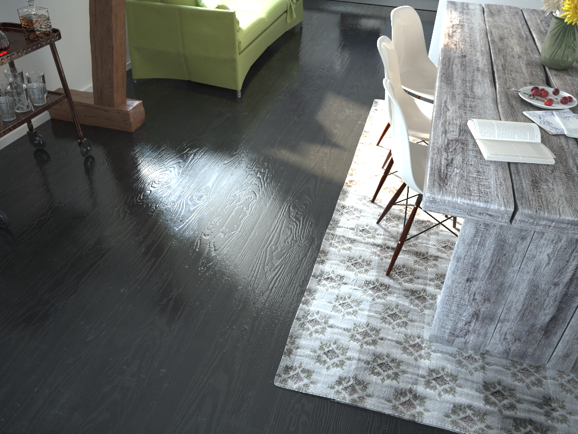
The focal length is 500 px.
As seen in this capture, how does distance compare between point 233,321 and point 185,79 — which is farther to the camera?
point 185,79

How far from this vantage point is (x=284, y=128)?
338 centimetres

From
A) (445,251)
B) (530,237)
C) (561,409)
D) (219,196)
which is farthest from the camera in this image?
(219,196)

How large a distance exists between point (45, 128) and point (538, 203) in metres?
3.00

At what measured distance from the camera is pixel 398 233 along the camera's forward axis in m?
2.48

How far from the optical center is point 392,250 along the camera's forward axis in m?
2.36

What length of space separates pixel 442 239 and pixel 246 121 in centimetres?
164

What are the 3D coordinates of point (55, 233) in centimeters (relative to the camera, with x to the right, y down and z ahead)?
(-111, 8, 238)

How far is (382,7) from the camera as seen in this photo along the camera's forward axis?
6.27 metres

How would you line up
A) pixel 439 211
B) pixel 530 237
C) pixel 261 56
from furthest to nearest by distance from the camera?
pixel 261 56, pixel 530 237, pixel 439 211

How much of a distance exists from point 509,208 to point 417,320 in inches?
33.1

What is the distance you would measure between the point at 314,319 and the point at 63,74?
1.86m

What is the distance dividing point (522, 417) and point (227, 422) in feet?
3.22

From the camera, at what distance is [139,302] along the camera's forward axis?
2.04 meters

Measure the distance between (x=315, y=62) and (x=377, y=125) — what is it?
1.33m

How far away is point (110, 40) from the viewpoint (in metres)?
2.94

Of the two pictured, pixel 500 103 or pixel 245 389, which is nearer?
pixel 245 389

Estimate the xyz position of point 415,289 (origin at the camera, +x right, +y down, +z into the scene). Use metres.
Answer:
(0.55, 0.31, 2.15)

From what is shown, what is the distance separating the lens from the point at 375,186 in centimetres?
282

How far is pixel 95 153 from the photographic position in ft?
9.88

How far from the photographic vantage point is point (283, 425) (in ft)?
5.33

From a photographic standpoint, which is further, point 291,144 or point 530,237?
point 291,144

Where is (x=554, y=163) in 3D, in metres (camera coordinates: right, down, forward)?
(0.79, -0.16, 1.49)
